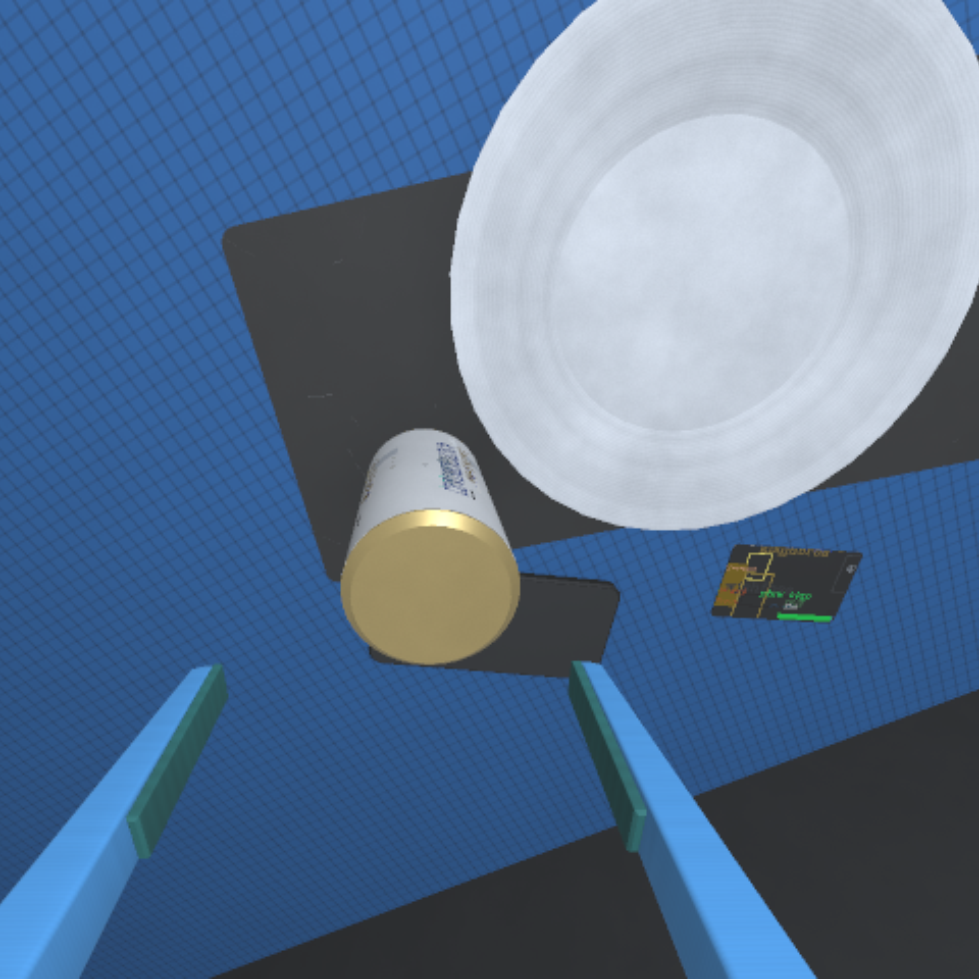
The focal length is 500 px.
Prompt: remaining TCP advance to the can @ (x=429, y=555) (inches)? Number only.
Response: 2.9

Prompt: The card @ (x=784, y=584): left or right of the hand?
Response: right

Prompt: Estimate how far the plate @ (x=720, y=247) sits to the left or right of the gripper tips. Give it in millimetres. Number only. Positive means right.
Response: 155

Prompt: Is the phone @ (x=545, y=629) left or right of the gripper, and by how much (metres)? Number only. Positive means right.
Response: 0.085

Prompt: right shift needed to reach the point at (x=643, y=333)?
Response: Yes.

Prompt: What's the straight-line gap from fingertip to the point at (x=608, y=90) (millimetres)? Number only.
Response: 257

